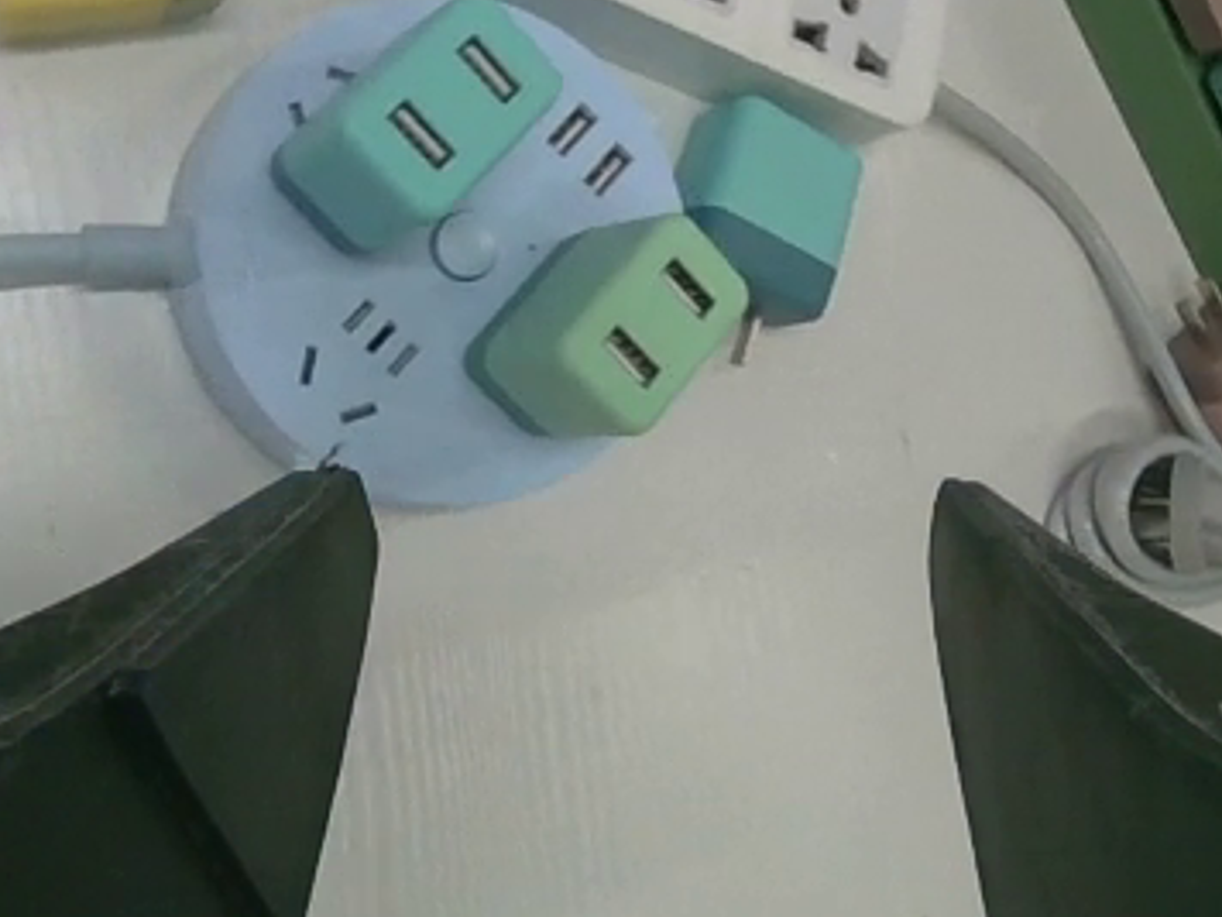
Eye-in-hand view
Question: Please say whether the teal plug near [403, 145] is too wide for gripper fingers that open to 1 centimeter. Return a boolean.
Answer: true

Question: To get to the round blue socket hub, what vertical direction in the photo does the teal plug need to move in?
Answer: down

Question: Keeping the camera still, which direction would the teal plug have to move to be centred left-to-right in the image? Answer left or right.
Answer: right

